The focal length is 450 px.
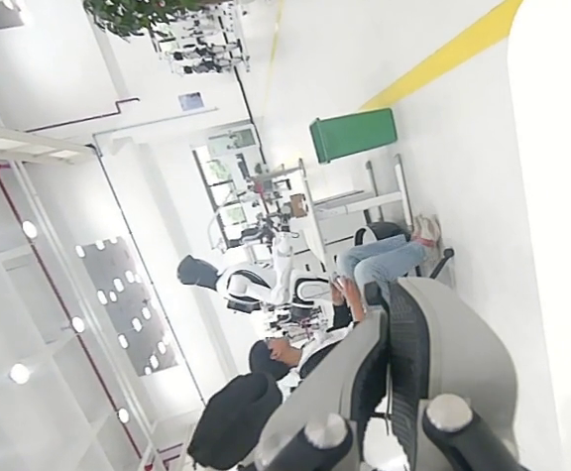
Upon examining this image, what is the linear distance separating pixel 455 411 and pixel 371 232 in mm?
2847

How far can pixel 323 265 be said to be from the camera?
284.2 centimetres

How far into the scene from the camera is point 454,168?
2019 mm

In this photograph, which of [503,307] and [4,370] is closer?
[503,307]

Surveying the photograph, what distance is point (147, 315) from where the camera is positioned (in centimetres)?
724.9

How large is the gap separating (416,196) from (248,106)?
16.468ft

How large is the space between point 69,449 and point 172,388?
1.517m

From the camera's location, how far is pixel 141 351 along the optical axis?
7242 mm

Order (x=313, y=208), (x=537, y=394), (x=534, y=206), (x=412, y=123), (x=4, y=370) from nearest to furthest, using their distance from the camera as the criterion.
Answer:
(x=534, y=206) < (x=537, y=394) < (x=412, y=123) < (x=313, y=208) < (x=4, y=370)

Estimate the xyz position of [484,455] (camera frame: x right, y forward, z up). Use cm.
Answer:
(3.6, 6.9, -4.0)

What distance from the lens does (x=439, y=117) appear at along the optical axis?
2072 mm

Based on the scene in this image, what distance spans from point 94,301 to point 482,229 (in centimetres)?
655.2

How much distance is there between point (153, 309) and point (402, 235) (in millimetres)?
5522

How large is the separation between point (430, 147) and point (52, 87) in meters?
6.380

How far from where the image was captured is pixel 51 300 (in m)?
7.028

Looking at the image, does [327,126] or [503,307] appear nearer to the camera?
[503,307]

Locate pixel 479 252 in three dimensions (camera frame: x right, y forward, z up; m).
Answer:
(0.908, 1.940, -0.077)

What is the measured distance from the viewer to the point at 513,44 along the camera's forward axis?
0.414m

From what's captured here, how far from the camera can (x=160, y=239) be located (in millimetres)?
7306

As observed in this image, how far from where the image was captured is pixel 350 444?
0.081 meters

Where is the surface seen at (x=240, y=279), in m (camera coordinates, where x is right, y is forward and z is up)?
(-0.257, 2.965, -0.302)

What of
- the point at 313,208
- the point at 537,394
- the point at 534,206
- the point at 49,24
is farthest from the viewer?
the point at 49,24

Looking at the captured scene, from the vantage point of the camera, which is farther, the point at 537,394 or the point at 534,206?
the point at 537,394
